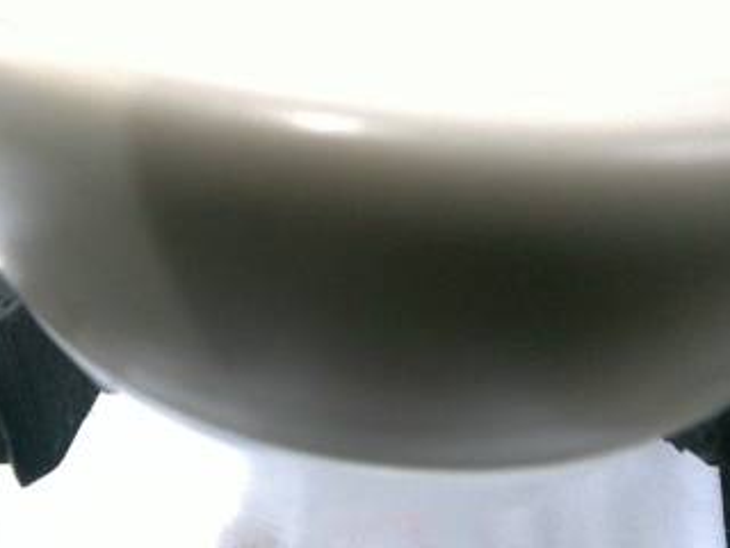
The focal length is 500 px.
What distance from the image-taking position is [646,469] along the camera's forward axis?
0.185m

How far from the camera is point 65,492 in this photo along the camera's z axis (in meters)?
0.150

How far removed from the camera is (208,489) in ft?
0.517

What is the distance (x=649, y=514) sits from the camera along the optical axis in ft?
0.577

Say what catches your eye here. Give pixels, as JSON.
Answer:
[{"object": "curved wall", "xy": [384, 297]}]
